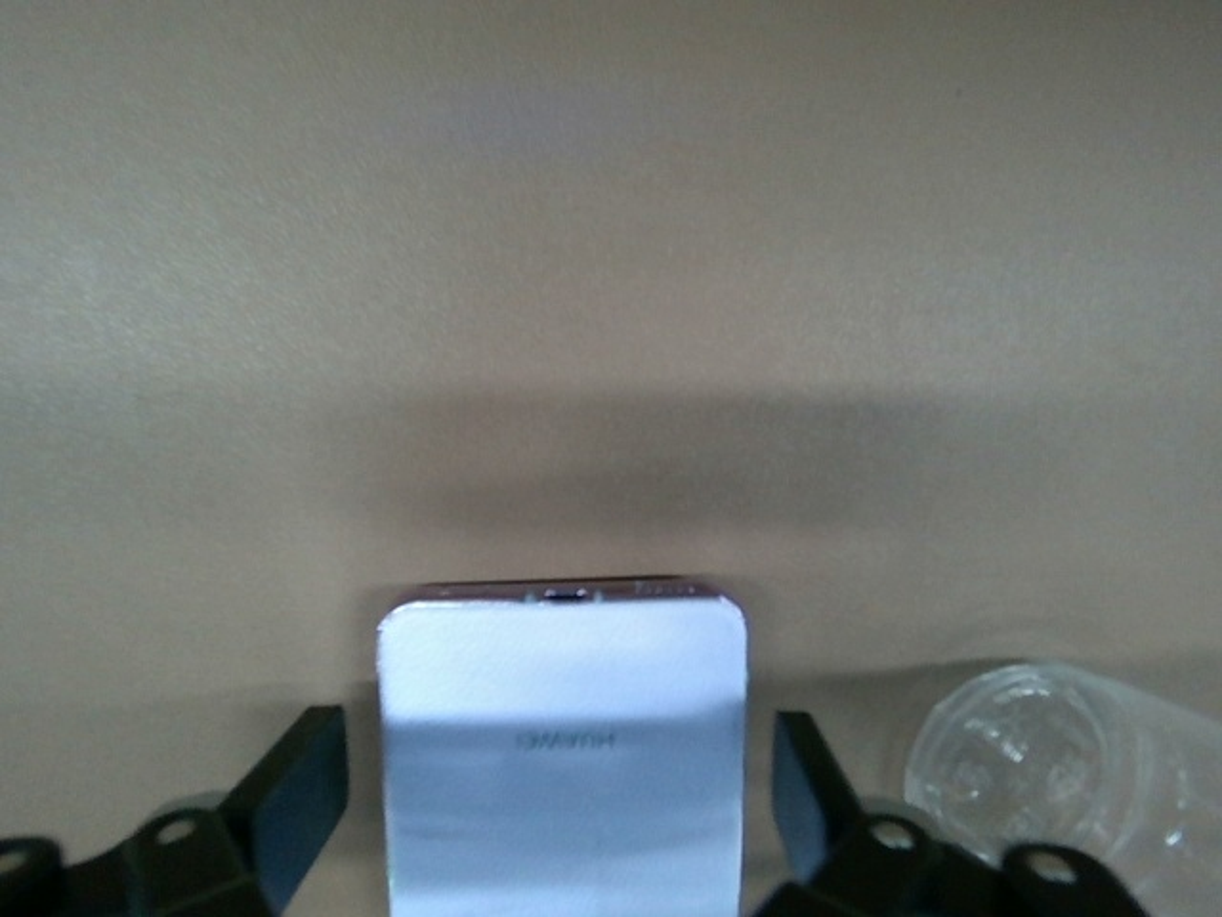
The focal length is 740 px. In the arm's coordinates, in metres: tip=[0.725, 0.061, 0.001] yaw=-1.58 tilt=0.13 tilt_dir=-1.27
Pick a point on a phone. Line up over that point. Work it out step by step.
Phone: pixel (566, 717)
Where the gripper would land: (567, 730)
Gap right in the image ≈ -0.001 m
Gap up in the image ≈ 0.008 m
Image right, in the arm's axes = (cos(yaw), sin(yaw)) = (cos(-1.58), sin(-1.58)) = (-0.009, -1.000)
Image up, in the arm's axes = (-sin(yaw), cos(yaw)) = (1.000, -0.009)
Move = gap right · image right + gap up · image up = -0.001 · (-0.009, -1.000) + 0.008 · (1.000, -0.009) = (0.008, 0.001) m
Goal = tip + move = (0.725, 0.061) + (0.008, 0.001) = (0.733, 0.062) m
Distance to move = √(0.008² + 0.001²) = 0.008 m
Lined up before the move (within 0.02 m)? 0.008 < 0.02, so yes
